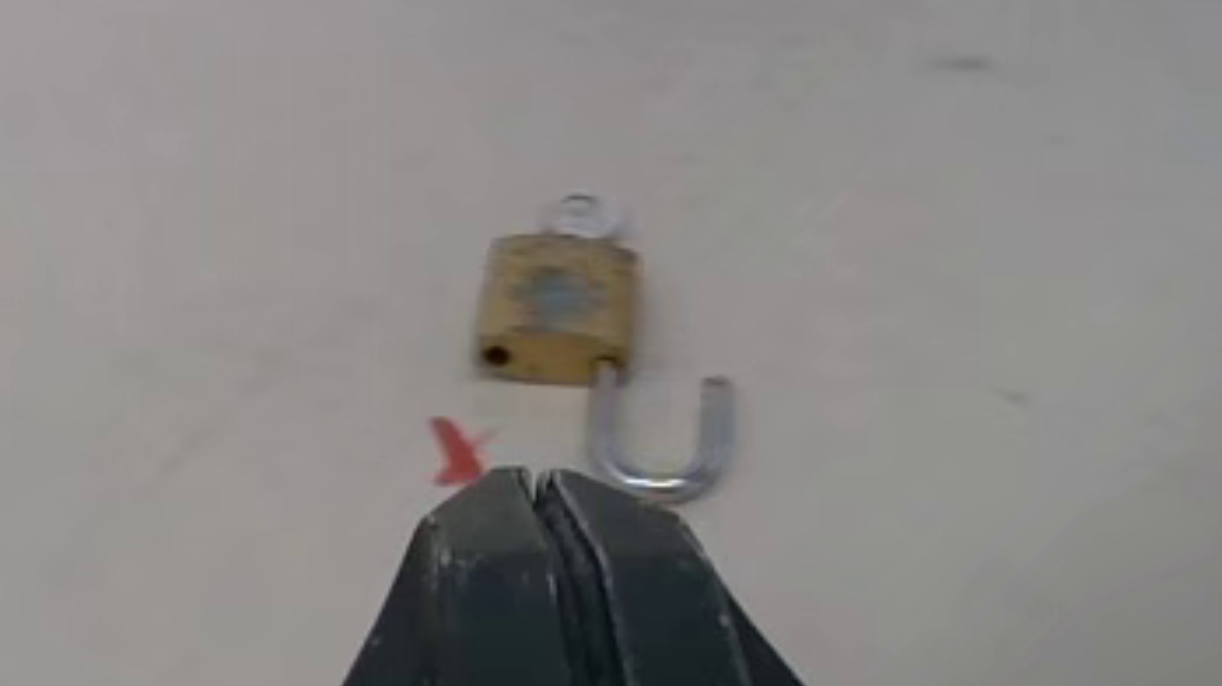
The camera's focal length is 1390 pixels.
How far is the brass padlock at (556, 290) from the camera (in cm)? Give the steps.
True size ≈ 2.2 cm
Edge pixels: (484, 290), (635, 290)
Size in pixels = 635 − 484 = 151 px
Distance = focal length × true size ÷ size in pixels = 1390 × 2.2 ÷ 151 = 20.3 cm
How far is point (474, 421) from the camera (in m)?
0.20
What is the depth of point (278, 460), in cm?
20.0
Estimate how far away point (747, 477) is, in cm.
18.7
